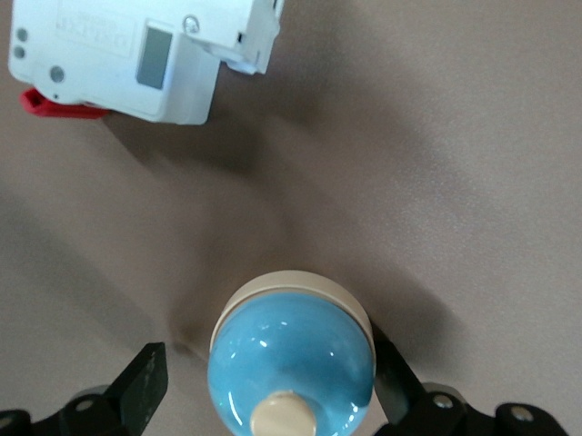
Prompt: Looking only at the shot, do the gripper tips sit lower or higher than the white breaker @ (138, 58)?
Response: Lower

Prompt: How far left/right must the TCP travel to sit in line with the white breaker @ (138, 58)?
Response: Left: 2.9 cm

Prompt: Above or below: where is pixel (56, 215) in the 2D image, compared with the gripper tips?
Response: Above

